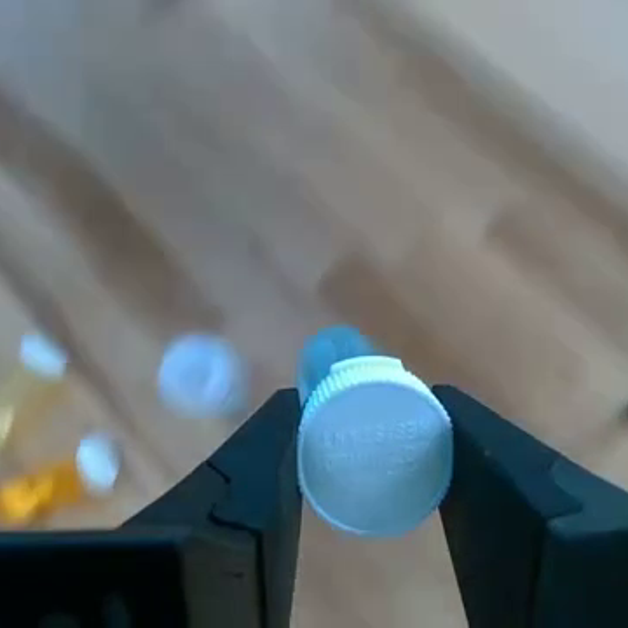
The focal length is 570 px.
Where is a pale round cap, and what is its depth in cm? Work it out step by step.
Location: (375, 454)
Edges: (375, 356), (375, 534)
Size in pixels = 534 − 356 = 178 px
Physical size ≈ 2.8 cm
Distance = focal length × physical size ÷ size in pixels = 570 × 2.8 ÷ 178 = 9.0 cm
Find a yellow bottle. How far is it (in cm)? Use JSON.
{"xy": [30, 393], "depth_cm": 32.7}
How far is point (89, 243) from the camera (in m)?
0.35
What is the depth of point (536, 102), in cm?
34.2
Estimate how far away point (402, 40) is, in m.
0.36
